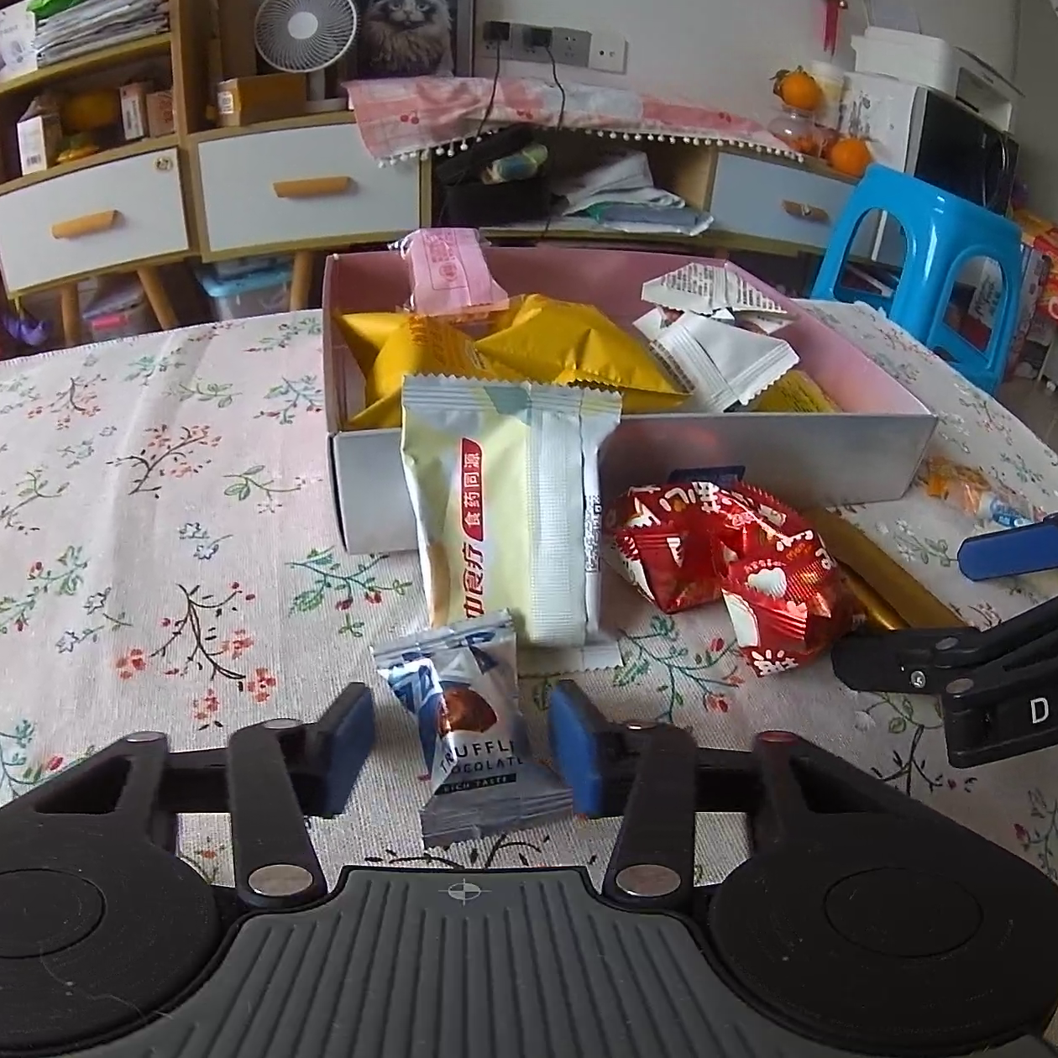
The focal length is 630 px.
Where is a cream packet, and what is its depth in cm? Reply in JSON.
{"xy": [500, 461], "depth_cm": 17.4}
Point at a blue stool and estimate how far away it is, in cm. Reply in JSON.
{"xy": [948, 229], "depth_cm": 70.7}
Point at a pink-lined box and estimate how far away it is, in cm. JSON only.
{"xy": [864, 453], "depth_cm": 21.4}
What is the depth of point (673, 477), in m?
0.201
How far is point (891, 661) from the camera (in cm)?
14.4
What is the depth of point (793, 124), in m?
1.043
